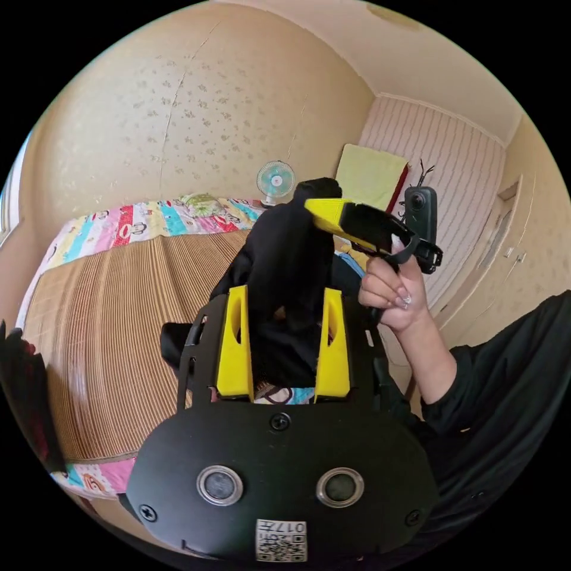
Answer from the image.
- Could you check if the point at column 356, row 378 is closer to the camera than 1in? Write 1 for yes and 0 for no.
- 0
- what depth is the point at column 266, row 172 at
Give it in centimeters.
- Maybe 146.7cm.
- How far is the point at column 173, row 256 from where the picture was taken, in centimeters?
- It's 64.6cm away.
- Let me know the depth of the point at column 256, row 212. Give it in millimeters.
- That's 1467mm.
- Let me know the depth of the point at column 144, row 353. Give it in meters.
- Close to 0.330m.
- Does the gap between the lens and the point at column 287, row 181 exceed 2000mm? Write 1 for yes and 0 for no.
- 0
